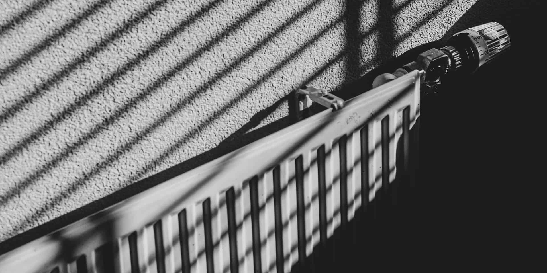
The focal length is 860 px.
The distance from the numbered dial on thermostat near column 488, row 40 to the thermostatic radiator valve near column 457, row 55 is 45 mm.
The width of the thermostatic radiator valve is 41 mm.
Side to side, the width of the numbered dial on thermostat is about 51 mm.
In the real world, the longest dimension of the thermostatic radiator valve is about 165 mm.
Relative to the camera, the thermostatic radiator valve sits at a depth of 967 mm.
